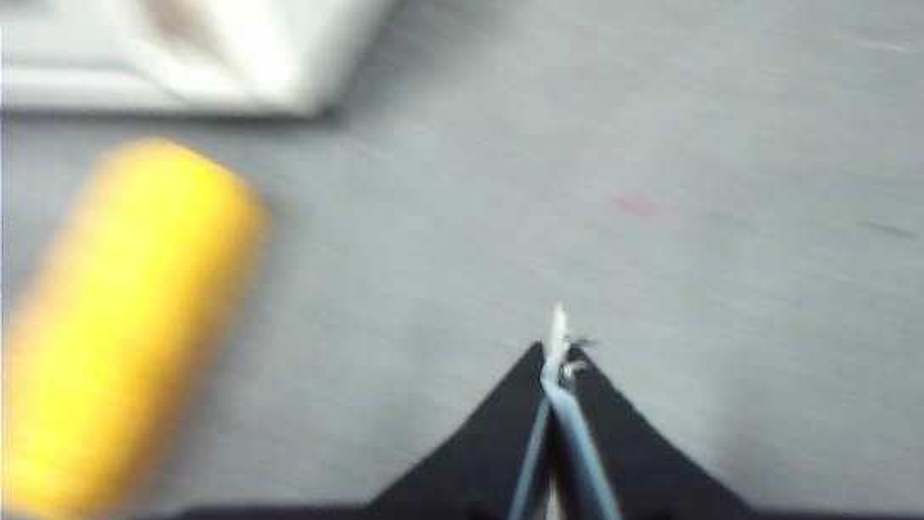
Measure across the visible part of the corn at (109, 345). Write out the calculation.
Physical size ≈ 12.5 cm
Endpoints: (18, 513), (210, 160)
Apparent size = √((210 - 18)² + (513 - 160)²) = 402 px
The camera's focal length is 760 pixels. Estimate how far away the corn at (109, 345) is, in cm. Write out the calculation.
Depth = focal length × physical size / apparent size = 760 × 12.5 / 402 = 23.6 cm
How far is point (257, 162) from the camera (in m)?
0.329
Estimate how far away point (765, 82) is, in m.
0.341
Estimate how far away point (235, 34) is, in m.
0.289
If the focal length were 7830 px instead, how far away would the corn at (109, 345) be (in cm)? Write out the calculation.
Depth = focal length × physical size / apparent size = 7830 × 12.5 / 402 = 243.5 cm
